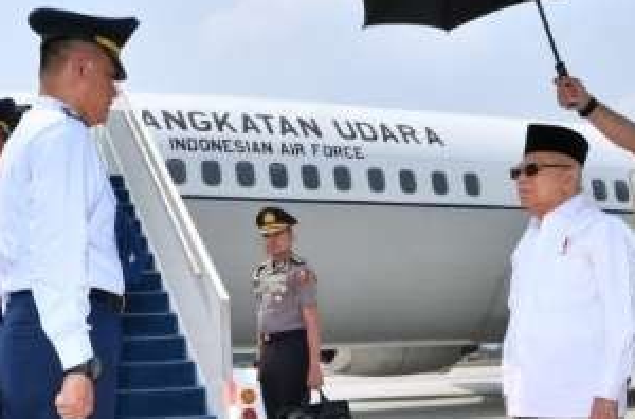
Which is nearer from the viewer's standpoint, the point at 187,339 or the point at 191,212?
the point at 187,339

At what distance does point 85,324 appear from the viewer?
258 centimetres

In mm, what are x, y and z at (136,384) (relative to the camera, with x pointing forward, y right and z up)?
(7132, -1189, -1143)

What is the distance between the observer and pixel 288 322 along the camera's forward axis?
6.29 metres

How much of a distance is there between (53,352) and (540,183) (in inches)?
71.8

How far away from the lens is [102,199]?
2.75 m

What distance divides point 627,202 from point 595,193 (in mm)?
633

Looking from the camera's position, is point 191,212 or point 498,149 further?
point 498,149

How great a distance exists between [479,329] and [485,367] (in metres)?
28.3

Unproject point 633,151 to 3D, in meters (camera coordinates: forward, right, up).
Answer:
(3.69, 1.04, 0.19)

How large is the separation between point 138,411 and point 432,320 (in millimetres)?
6627

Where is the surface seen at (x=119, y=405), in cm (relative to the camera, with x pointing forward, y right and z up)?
(675, -123, -122)

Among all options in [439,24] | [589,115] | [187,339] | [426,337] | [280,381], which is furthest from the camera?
[426,337]

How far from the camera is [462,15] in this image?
493 centimetres

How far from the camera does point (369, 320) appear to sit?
12461 mm

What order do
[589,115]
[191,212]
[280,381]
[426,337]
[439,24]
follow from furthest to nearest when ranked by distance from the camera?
1. [426,337]
2. [191,212]
3. [280,381]
4. [439,24]
5. [589,115]

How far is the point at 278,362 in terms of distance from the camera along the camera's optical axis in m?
6.25

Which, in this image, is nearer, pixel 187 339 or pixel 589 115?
pixel 589 115

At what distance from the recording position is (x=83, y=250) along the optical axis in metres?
2.61

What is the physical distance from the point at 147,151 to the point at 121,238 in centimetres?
703

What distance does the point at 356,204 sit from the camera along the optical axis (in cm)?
1199

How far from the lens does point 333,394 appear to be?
66.1 ft

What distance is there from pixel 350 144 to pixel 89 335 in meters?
9.60
